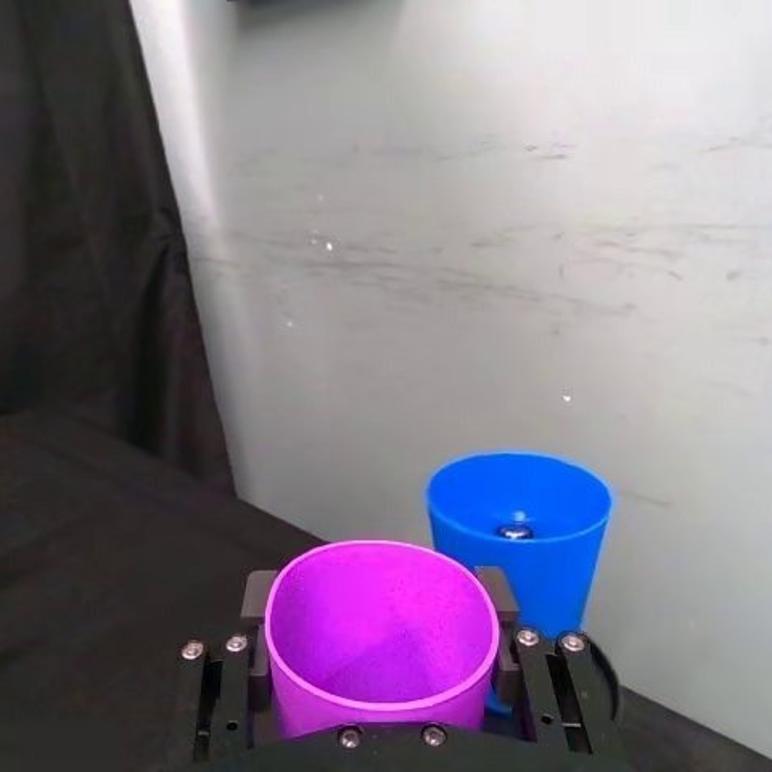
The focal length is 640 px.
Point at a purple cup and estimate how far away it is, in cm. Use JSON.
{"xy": [381, 631], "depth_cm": 16.7}
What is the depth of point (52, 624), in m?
0.437
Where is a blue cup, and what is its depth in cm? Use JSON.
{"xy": [520, 513], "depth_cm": 25.1}
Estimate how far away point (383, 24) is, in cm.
65.9
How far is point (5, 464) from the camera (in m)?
0.685
